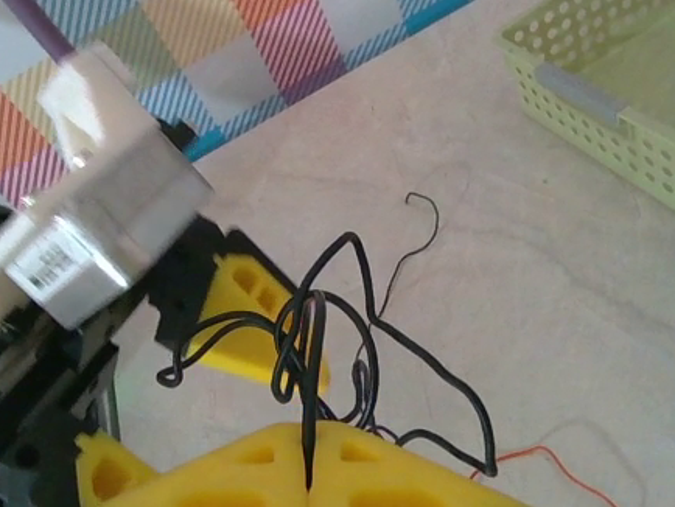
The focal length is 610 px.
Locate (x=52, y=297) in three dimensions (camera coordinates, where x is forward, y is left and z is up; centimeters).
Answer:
(15.7, 7.5, -1.2)

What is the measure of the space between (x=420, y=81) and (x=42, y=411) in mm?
532

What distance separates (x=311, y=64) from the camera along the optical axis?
0.732m

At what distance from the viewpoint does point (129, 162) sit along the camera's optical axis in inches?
5.69

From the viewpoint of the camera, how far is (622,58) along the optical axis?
21.14 inches

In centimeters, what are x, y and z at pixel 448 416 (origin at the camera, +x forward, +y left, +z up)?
(39.6, -7.0, -10.3)

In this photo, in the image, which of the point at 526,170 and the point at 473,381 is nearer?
the point at 473,381

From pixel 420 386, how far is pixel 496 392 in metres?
0.049

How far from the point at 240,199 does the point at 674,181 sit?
0.377m

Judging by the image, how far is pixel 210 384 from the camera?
0.478 m

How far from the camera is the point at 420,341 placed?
0.437 meters

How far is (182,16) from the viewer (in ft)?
2.094

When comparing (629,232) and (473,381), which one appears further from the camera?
(629,232)

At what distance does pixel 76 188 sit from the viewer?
0.135 meters

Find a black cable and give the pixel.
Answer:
[308,380]

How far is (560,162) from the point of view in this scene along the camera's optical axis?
0.493 m

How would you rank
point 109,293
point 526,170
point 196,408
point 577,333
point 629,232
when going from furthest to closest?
point 526,170 > point 196,408 > point 629,232 > point 577,333 > point 109,293

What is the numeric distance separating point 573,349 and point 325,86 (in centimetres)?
41.3
